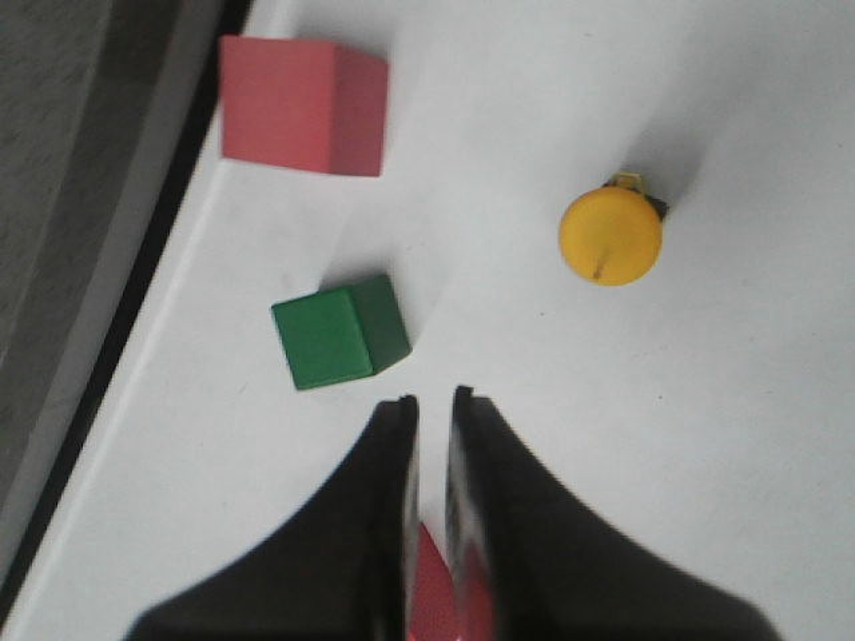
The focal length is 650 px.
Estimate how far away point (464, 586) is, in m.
0.093
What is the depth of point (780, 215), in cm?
28.2
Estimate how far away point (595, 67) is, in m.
0.302
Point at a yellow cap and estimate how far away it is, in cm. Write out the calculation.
Location: (609, 234)
Edges: (560, 235), (661, 235)
Size in the image = 661 − 560 = 101 px
Actual size ≈ 3.6 cm
Distance = focal length × actual size ÷ size in the image = 650 × 3.6 ÷ 101 = 23.2 cm
